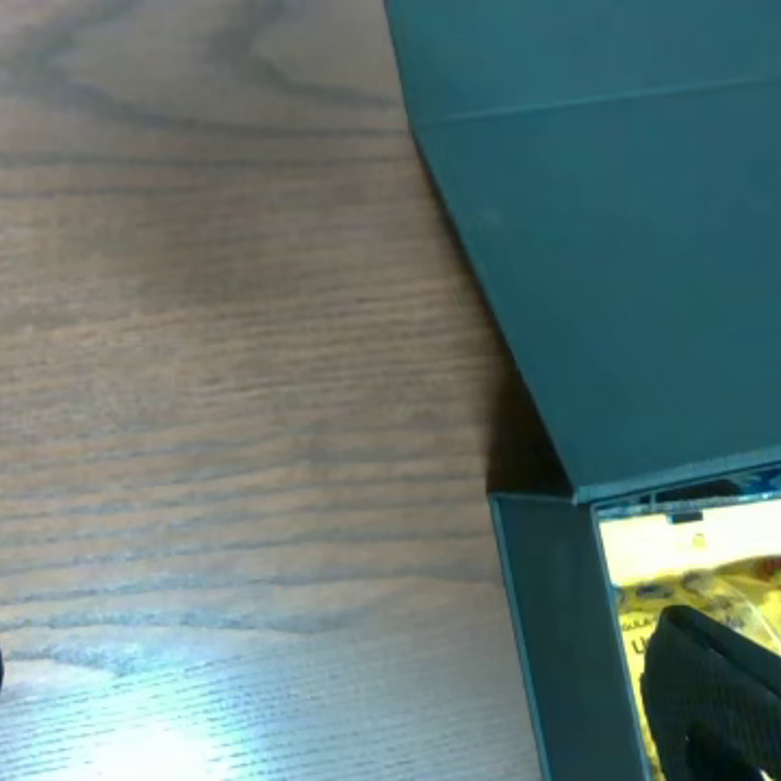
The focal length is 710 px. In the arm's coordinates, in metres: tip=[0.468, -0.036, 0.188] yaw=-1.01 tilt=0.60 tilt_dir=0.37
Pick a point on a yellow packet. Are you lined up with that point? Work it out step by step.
Yellow packet: at (775, 597)
Spot straight below the gripper: (253, 536)
Gap right in the image ≈ 0.176 m
Gap up in the image ≈ -0.016 m
Image right, in the arm's axes = (cos(yaw), sin(yaw)) = (cos(-1.01), sin(-1.01)) = (0.532, -0.847)
Image up, in the arm's axes = (-sin(yaw), cos(yaw)) = (0.847, 0.532)
Move = gap right × image right + gap up × image up = 0.176 × (0.532, -0.847) + (-0.016) × (0.847, 0.532) = (0.080, -0.158) m
New position = tip + move = (0.468, -0.036) + (0.080, -0.158) = (0.548, -0.194) m
Length of the move = √(0.080² + (-0.158)²) = 0.177 m
Lined up (within 0.02 m)? 0.177 ≥ 0.02, so no
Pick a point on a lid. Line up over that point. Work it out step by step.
Lid: at (747, 302)
Spot straight below the gripper: (253, 536)
Gap right in the image ≈ 0.177 m
Gap up in the image ≈ 0.088 m
Image right, in the arm's axes = (cos(yaw), sin(yaw)) = (cos(-1.01), sin(-1.01)) = (0.532, -0.847)
Image up, in the arm's axes = (-sin(yaw), cos(yaw)) = (0.847, 0.532)
Move = gap right × image right + gap up × image up = 0.177 × (0.532, -0.847) + 0.088 × (0.847, 0.532) = (0.169, -0.103) m
New position = tip + move = (0.468, -0.036) + (0.169, -0.103) = (0.637, -0.139) m
Length of the move = √(0.169² + (-0.103)²) = 0.198 m
Lined up before moving (within 0.02 m)? 0.198 ≥ 0.02, so no
